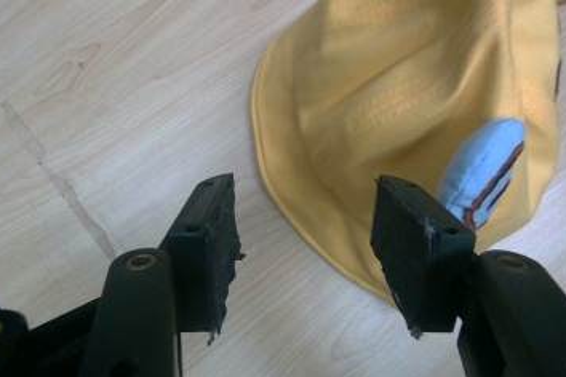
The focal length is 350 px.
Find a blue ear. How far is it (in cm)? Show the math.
Position in the image: (478, 171)
Opposite edges: (458, 152), (509, 182)
Size in the image = sqrt((509 - 458)**2 + (182 - 152)**2) = 59 px
Actual size ~ 1.9 cm
Distance = focal length * actual size / size in the image = 350 * 1.9 / 59 = 11.3 cm
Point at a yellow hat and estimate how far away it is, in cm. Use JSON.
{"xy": [389, 74], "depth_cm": 14.8}
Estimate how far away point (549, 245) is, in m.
0.23
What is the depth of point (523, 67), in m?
0.15
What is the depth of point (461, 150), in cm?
11.1
